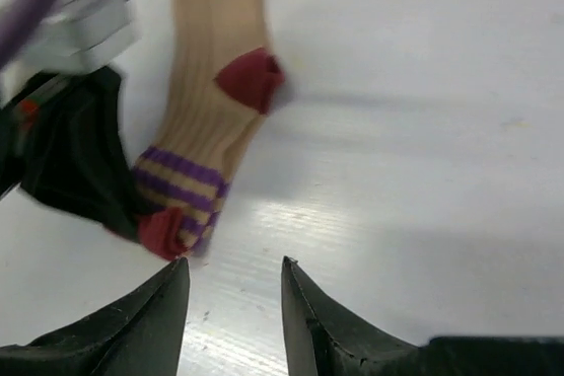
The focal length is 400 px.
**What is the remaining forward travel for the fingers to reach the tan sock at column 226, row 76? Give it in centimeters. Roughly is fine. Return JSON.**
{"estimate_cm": 18}

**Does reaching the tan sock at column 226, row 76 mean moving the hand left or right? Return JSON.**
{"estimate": "left"}

